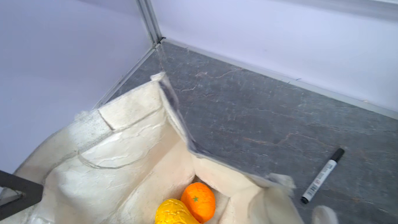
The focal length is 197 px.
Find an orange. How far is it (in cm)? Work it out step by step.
Pixel: (199, 202)
Endpoints: (188, 186), (212, 216)
Size in pixels = sqrt((212 - 188)^2 + (216 - 186)^2) = 38 px
True size: about 6.7 cm
Depth = focal length * true size / size in pixels = 197 * 6.7 / 38 = 34.7 cm
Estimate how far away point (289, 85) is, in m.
0.515
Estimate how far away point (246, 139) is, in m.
0.458
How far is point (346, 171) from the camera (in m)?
0.393
